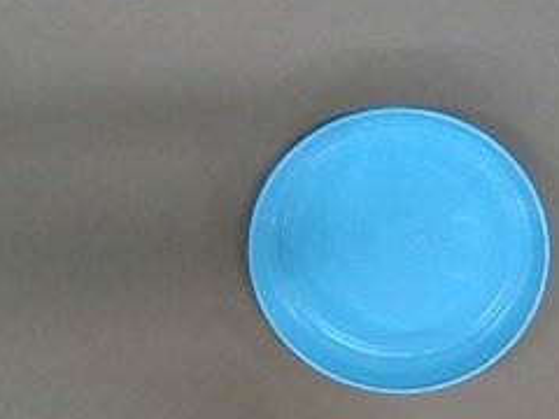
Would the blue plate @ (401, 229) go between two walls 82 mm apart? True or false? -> false
